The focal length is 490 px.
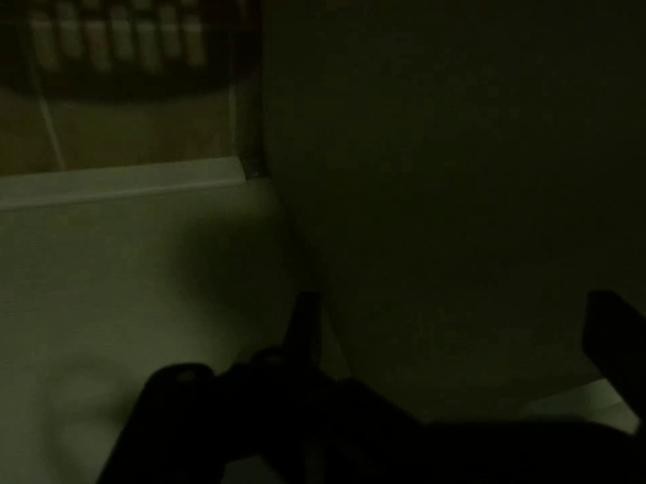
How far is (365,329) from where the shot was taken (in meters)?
0.598

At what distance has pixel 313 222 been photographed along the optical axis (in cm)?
74.9

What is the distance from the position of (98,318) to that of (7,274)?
16.6 cm

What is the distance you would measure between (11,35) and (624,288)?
2.869 ft

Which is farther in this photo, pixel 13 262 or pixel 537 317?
pixel 13 262

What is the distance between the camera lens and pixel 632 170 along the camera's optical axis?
0.716 feet

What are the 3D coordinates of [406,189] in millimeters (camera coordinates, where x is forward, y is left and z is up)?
(442, -76, 47)

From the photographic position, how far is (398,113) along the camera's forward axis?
1.424 ft

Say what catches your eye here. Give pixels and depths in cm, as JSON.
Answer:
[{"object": "shadowed panel", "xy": [467, 167], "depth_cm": 34.6}, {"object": "pale baseboard", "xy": [83, 186], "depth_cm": 91.9}]

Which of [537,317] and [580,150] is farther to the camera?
[537,317]

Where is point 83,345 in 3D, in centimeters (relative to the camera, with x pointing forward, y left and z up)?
(71.2, 33.0, -14.4)

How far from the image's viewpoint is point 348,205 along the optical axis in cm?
59.6

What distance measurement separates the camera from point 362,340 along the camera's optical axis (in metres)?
0.615

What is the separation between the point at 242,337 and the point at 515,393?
1.594ft

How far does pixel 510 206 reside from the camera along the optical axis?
1.003 feet

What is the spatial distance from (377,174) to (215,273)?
16.42 inches

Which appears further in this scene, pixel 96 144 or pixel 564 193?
pixel 96 144

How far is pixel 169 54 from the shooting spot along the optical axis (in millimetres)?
854
